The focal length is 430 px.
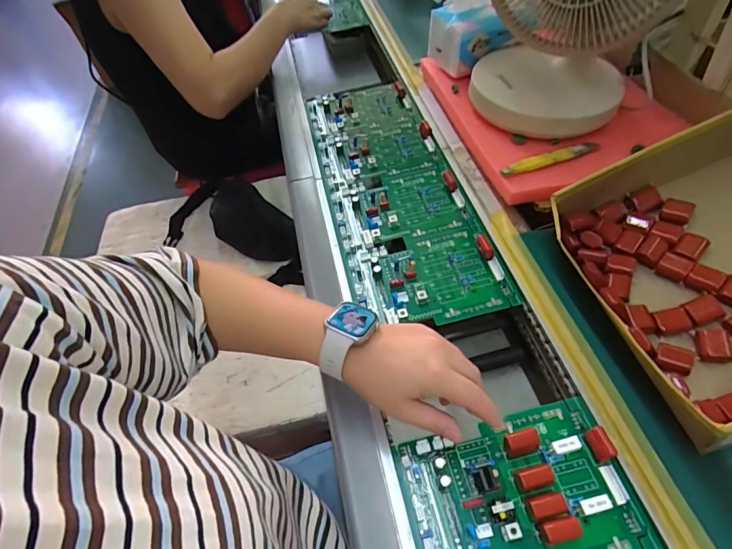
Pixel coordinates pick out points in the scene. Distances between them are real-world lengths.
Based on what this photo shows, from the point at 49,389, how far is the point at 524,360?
1.492 ft

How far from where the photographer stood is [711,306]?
384 millimetres

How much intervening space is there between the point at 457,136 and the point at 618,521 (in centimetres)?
47.8

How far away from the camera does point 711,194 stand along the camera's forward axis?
1.559 feet

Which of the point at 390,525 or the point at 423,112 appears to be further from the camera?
the point at 423,112

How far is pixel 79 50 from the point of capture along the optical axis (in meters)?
2.27

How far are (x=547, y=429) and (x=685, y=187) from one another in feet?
1.04

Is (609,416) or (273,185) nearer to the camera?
(609,416)

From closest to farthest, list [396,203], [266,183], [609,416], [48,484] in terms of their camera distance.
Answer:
[48,484], [609,416], [396,203], [266,183]

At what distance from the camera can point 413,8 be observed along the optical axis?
0.91 meters

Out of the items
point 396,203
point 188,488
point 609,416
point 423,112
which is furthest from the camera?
point 423,112

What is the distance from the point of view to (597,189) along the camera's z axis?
0.45 metres

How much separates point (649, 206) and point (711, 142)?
0.08 meters

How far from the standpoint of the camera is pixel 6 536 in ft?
0.54

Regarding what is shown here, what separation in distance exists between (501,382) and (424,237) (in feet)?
0.64

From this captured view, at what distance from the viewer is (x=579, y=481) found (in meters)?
0.35

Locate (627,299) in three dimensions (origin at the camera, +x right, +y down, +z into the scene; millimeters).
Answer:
(255, 25, 417)

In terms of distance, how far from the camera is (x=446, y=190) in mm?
563

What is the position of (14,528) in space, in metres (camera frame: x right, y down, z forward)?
(-0.139, 0.100, 0.168)

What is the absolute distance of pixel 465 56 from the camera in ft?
2.00

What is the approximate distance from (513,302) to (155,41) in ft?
2.09

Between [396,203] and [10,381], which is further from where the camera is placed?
[396,203]

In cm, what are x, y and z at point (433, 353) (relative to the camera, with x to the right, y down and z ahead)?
(5.1, 6.0, 32.5)
